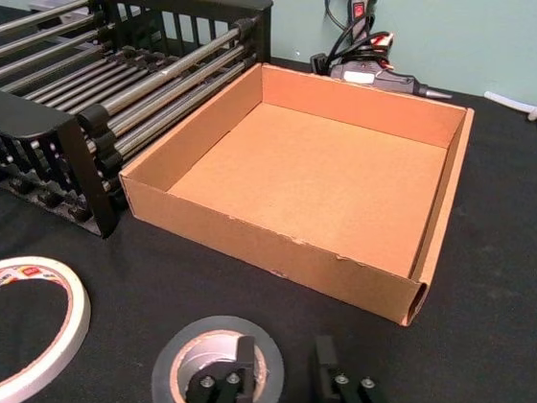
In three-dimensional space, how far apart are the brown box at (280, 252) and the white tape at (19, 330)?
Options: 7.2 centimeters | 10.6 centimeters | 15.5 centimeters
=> 15.5 centimeters
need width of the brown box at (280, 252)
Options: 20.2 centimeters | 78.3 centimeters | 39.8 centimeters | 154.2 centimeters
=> 20.2 centimeters
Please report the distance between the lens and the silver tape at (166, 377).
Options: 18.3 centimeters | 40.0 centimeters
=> 18.3 centimeters
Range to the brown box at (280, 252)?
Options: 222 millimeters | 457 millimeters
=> 222 millimeters
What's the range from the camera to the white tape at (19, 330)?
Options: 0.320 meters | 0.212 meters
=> 0.212 meters
